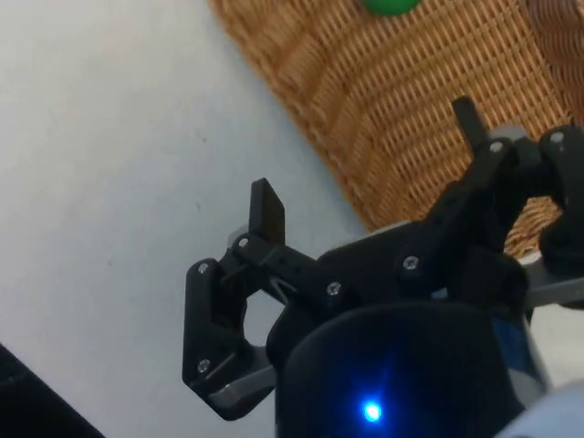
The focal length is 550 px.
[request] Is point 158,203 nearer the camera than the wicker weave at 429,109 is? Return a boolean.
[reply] false
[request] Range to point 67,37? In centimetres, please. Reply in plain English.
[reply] From the viewpoint of this photo, point 67,37 is 40.1 centimetres away.
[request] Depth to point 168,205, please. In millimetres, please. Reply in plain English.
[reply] The range from the camera to point 168,205 is 486 millimetres.
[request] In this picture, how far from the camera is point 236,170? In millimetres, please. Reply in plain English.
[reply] From the viewpoint of this photo, point 236,170 is 461 millimetres away.
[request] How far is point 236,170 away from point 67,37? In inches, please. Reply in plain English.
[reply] In the real scene, point 236,170 and point 67,37 are separated by 6.1 inches, point to point.
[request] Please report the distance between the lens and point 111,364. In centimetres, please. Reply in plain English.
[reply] Looking through the camera, point 111,364 is about 62.1 centimetres away.
